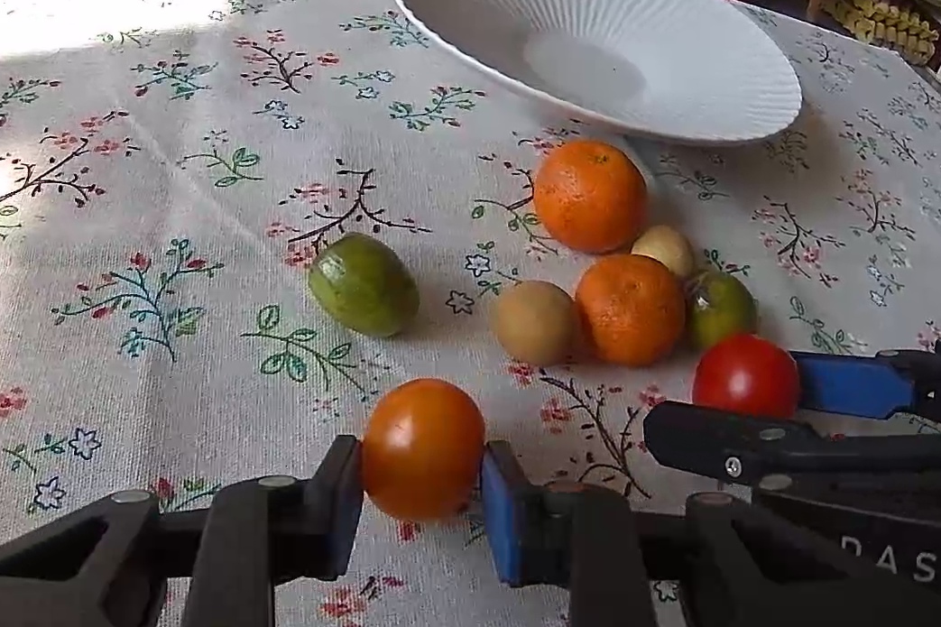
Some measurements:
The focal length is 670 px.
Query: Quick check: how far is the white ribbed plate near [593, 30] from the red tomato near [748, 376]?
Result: 0.242 m
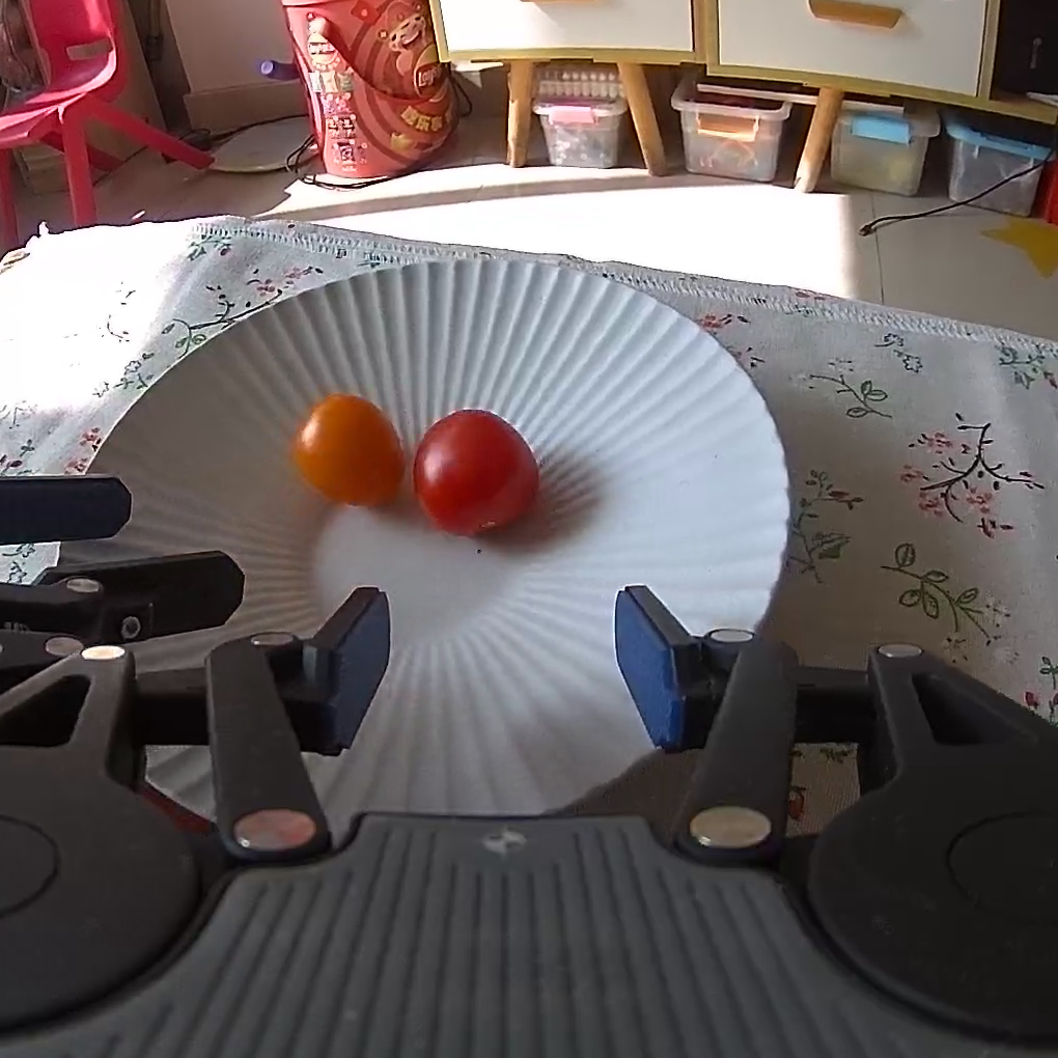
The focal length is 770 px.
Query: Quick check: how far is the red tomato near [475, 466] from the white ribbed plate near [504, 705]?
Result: 0.072 m
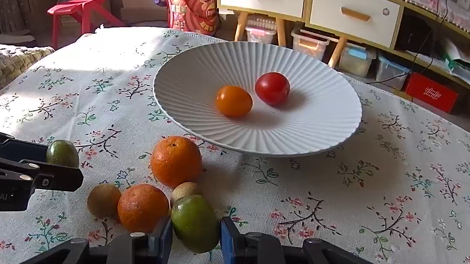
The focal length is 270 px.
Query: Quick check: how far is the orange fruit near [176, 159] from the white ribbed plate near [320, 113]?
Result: 0.158 m
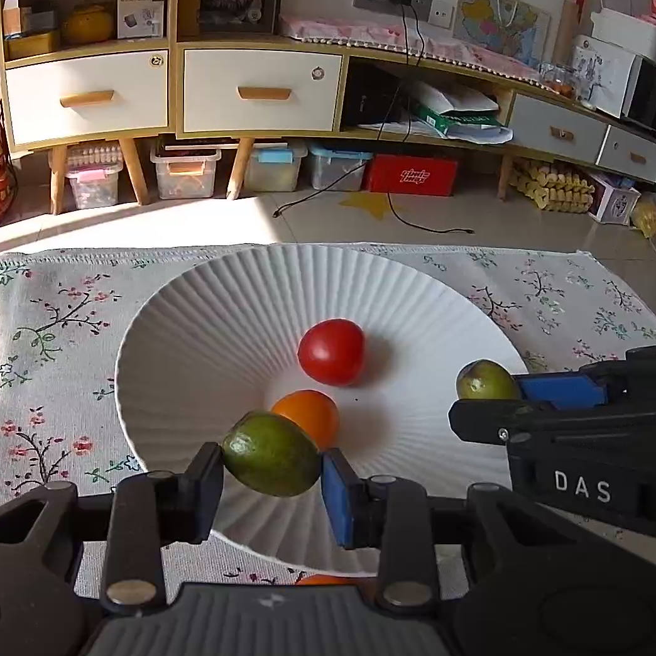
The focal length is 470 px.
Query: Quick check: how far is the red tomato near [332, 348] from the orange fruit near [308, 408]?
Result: 0.045 m
